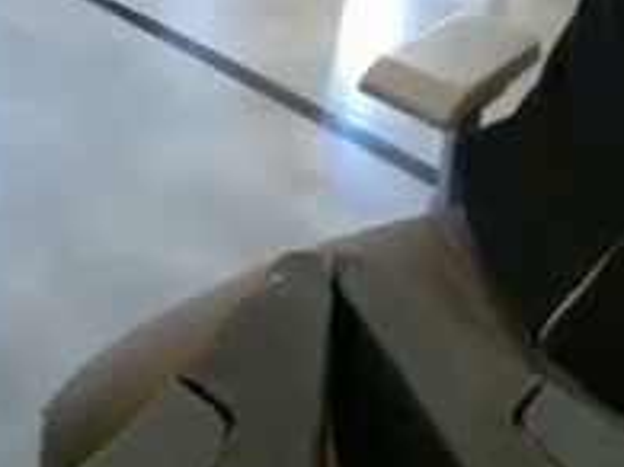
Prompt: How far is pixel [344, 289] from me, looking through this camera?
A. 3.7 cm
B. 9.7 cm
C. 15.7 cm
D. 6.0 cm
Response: B.

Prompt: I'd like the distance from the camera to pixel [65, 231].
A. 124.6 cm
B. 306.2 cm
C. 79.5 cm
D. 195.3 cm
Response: D.

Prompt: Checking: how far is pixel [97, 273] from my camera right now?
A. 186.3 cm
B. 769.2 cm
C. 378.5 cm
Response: A.

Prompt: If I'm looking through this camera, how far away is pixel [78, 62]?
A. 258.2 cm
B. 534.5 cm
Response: A.

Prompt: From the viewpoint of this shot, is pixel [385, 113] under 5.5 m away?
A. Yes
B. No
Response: A.

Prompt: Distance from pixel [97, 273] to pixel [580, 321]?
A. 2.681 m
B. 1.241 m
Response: B.

